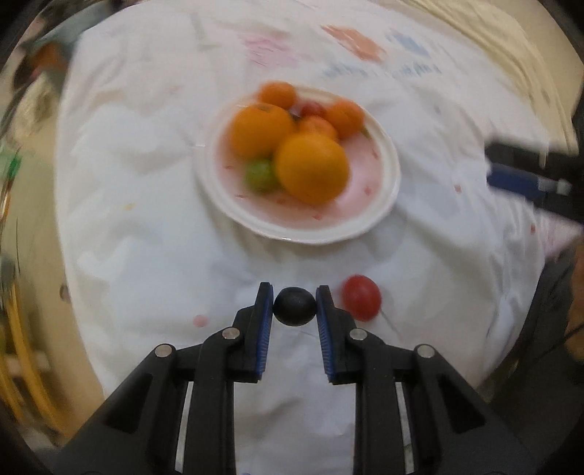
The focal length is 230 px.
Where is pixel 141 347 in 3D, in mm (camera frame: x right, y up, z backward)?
(-130, -96, -142)

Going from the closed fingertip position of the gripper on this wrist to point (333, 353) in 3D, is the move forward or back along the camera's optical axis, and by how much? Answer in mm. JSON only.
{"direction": "back", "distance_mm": 60}

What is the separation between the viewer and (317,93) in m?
0.244

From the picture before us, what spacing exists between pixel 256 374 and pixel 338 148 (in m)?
0.180

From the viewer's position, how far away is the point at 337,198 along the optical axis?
21.9 centimetres

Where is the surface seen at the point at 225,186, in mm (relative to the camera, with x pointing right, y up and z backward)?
(-65, 46, -203)

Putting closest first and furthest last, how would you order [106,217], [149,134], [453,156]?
[106,217], [149,134], [453,156]

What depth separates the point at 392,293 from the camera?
0.192m

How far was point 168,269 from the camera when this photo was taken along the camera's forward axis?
0.175m

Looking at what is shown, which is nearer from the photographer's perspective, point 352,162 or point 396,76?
point 352,162

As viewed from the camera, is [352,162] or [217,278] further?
[352,162]

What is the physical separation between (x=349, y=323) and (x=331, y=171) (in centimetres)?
13.4

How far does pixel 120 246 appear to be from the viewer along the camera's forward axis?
17.1 cm

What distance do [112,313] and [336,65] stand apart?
428 mm

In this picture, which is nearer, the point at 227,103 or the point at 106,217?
the point at 106,217

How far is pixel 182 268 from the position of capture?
0.178m

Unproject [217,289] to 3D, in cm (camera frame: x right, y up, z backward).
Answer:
(-6.4, -4.7, -17.9)

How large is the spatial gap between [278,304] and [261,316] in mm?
28

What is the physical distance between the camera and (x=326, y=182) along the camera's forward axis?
7.40 inches

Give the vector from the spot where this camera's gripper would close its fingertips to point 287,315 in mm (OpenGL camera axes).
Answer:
(-3, -7, 17)

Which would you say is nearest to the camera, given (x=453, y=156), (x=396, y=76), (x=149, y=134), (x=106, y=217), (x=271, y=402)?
(x=271, y=402)

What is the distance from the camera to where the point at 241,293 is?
0.184m

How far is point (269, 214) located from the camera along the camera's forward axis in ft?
0.665

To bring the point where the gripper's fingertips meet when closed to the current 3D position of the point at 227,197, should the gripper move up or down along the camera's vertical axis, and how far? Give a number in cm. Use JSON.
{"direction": "up", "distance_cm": 6.7}

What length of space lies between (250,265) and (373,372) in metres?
0.150

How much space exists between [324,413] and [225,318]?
0.121 metres

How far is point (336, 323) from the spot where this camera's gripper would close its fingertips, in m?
0.047
